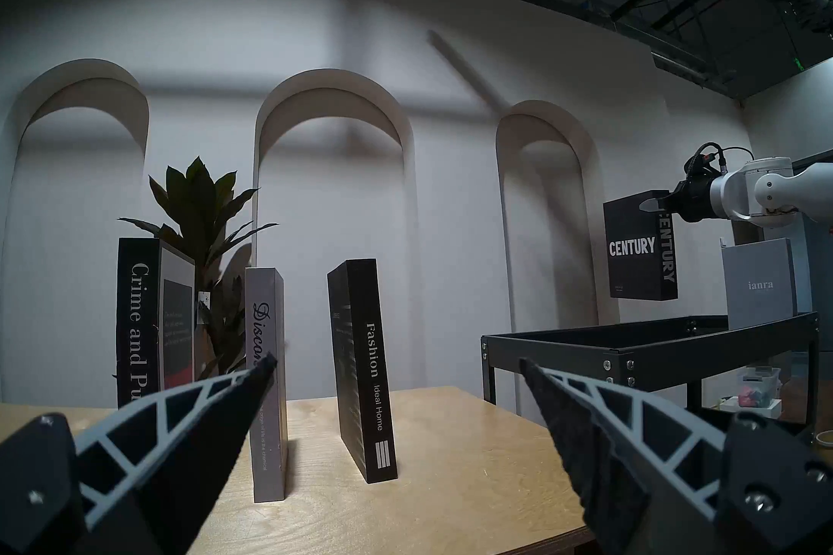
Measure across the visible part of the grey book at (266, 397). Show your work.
Real span ~ 23.8 cm
Edges: (263, 268), (269, 500)
Span in pixels = sqrt((269 - 263)**2 + (500 - 268)**2) = 232 px
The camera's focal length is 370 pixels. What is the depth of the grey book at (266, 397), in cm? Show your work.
Depth = focal length * real span / span in pixels = 370 * 23.8 / 232 = 38.0 cm
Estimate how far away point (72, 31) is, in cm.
146.1
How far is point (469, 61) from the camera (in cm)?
210.8
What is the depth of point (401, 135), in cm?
206.0
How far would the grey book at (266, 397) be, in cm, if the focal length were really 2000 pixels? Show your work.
Depth = focal length * real span / span in pixels = 2000 * 23.8 / 232 = 205.2 cm
